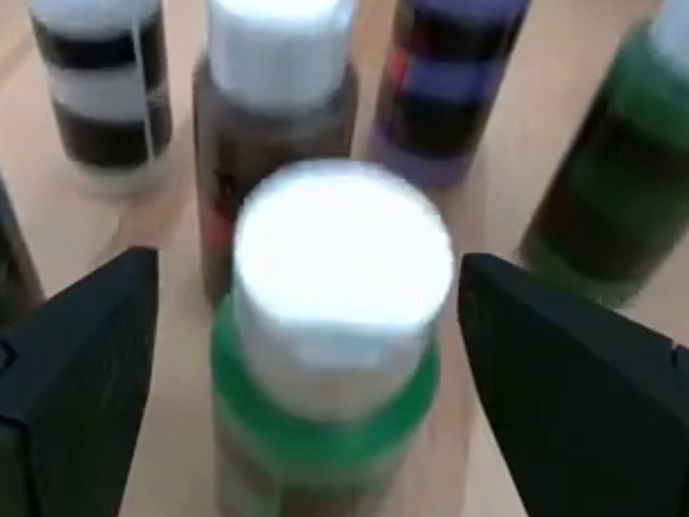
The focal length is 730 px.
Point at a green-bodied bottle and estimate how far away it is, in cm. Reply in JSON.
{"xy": [325, 321], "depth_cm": 8.2}
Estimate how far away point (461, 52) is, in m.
0.185
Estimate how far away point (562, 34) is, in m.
0.279
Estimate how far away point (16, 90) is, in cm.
25.5
